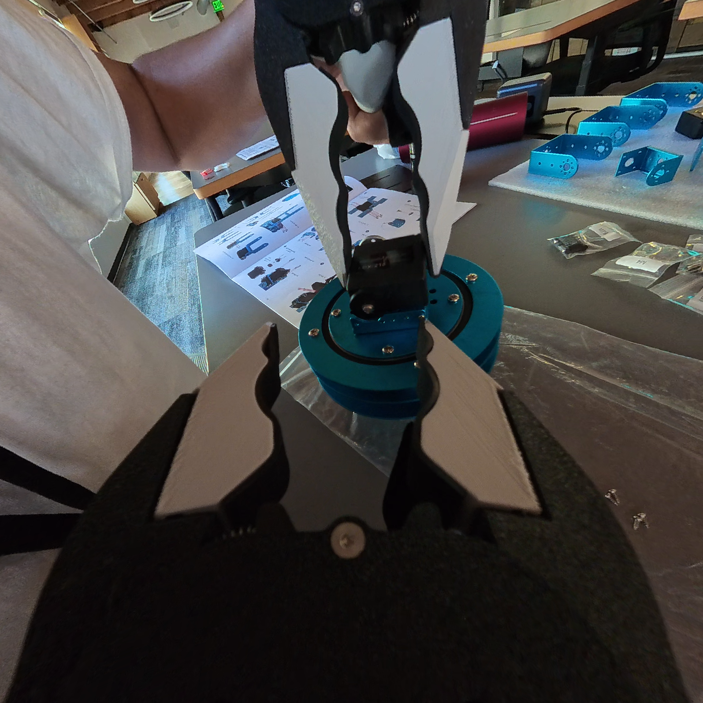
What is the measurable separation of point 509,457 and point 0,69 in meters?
0.328

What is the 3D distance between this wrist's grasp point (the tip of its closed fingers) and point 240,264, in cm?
35.9

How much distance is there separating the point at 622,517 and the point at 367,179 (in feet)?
1.949

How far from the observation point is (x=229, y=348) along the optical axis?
12.85 inches

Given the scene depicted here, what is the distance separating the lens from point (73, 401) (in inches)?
6.60

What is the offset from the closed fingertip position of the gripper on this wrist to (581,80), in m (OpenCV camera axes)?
(1.023, -1.188, 1.156)

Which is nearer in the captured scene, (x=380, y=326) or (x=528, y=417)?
(x=528, y=417)

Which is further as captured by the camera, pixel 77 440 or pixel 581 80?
pixel 581 80

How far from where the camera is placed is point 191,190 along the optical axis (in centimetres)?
444.4

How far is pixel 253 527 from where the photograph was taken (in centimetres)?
6.9

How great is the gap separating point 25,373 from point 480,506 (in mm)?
211

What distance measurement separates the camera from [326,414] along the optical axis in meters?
0.231

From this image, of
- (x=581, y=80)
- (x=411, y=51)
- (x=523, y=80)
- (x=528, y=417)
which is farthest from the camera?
(x=581, y=80)

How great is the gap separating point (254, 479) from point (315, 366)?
100mm

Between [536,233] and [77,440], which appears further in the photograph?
[536,233]

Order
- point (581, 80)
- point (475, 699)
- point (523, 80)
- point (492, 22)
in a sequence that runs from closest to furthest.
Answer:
1. point (475, 699)
2. point (523, 80)
3. point (581, 80)
4. point (492, 22)

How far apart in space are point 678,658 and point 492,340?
13.7 centimetres

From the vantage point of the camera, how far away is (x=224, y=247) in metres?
0.487

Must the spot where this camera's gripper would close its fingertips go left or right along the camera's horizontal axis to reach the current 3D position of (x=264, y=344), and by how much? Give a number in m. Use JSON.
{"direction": "left", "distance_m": 0.032}

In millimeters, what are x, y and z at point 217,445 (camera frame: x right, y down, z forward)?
(-33, 23, 73)

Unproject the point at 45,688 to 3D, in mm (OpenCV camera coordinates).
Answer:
(-41, 46, 40)

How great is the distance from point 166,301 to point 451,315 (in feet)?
8.454

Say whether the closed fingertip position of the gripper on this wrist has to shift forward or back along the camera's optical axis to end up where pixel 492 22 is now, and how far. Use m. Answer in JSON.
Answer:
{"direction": "forward", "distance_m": 1.581}

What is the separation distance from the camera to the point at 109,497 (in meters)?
0.062

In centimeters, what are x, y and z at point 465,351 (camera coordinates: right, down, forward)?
(5.5, 0.0, 14.3)

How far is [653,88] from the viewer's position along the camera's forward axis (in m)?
0.410

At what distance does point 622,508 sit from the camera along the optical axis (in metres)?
0.145
